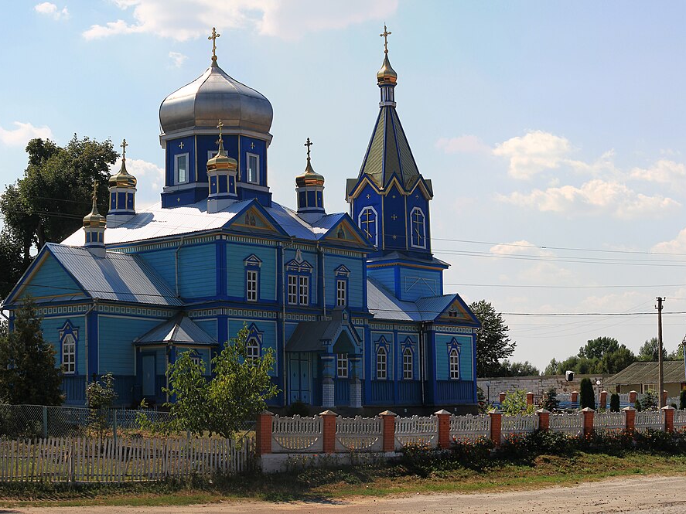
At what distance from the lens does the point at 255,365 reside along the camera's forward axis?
88.7 ft

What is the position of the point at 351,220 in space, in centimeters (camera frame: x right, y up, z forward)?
(33, 140, 4416)

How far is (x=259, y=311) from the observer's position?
40.1 meters

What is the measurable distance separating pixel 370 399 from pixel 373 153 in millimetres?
12852

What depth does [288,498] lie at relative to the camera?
23629 millimetres

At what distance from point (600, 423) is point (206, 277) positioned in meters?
14.0

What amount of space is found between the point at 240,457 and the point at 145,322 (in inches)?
563

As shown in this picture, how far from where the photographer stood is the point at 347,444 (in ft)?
88.3

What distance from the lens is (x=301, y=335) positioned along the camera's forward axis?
135 ft

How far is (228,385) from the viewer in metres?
25.6

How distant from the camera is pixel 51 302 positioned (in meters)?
38.0

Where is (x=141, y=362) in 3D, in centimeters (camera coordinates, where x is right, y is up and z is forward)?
(-664, -347, 3786)

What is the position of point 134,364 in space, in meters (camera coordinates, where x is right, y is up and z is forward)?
(-6.90, -3.55, 37.86)

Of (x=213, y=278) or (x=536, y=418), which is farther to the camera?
(x=213, y=278)

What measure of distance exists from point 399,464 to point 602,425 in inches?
361

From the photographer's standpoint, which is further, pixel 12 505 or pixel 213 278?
pixel 213 278

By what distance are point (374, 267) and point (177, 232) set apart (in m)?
12.7

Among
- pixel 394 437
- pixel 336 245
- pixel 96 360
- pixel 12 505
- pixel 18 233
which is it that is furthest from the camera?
pixel 18 233

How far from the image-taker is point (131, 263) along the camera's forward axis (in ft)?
133

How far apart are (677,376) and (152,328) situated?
45275 mm

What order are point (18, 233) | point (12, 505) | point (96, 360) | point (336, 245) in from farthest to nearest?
point (18, 233) > point (336, 245) > point (96, 360) > point (12, 505)

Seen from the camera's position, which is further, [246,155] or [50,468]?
[246,155]

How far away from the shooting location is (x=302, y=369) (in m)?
41.8
